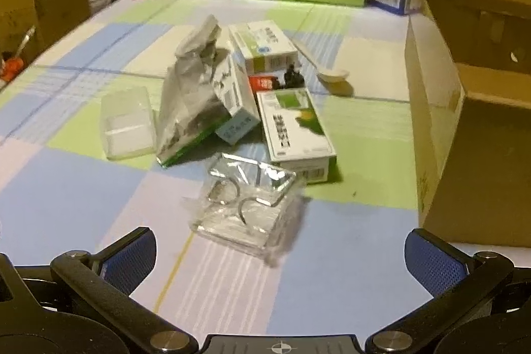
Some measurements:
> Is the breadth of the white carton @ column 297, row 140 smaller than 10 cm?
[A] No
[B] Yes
B
